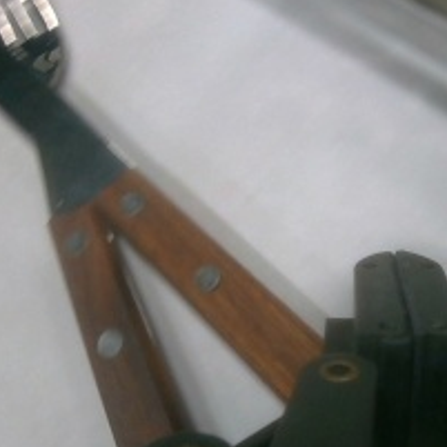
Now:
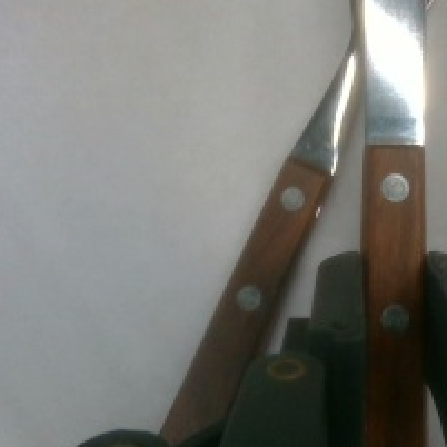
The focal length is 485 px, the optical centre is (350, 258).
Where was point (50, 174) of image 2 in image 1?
out of view
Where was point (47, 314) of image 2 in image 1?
out of view
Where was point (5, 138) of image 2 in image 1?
out of view
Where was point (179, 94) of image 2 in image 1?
out of view
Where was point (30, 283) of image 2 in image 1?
out of view
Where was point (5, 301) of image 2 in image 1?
out of view
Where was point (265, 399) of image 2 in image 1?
on the gripper
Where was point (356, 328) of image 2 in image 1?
on the gripper
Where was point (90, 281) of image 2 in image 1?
out of view
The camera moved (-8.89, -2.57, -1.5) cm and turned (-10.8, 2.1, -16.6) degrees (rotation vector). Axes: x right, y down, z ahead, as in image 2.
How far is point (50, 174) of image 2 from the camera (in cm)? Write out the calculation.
Match in image 1: out of view, so can't triangulate
Estimated depth ≈ 13.2 cm
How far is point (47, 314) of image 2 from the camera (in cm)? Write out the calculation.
Match in image 1: out of view, so can't triangulate
Estimated depth ≈ 12.8 cm
